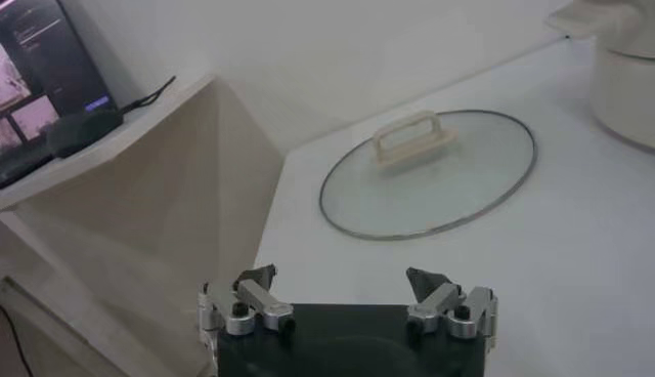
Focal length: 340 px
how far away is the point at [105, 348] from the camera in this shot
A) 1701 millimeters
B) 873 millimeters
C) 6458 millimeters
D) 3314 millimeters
B
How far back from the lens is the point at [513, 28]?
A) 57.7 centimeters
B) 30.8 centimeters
A
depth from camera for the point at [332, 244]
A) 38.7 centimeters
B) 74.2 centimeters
A
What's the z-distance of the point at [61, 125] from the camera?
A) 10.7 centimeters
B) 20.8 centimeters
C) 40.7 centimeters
C
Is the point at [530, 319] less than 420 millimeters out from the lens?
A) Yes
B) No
A
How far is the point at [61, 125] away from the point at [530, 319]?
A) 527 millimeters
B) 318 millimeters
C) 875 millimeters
A
